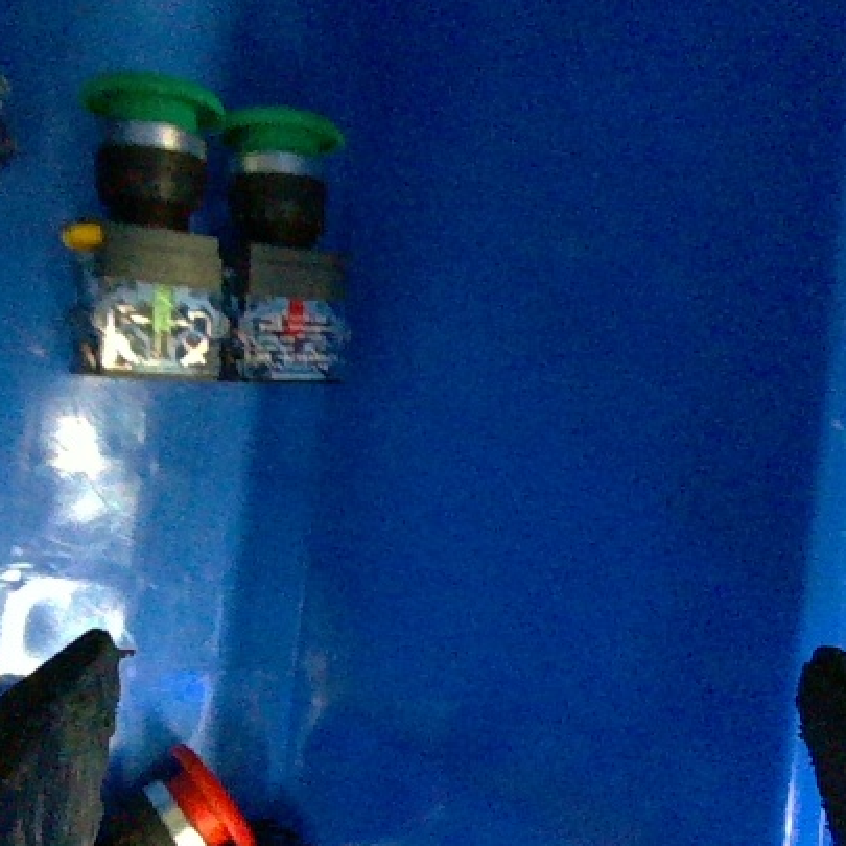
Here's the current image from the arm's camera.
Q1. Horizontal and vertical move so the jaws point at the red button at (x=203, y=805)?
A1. 56 mm left, then 121 mm down

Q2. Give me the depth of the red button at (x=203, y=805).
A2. roughly 226 mm

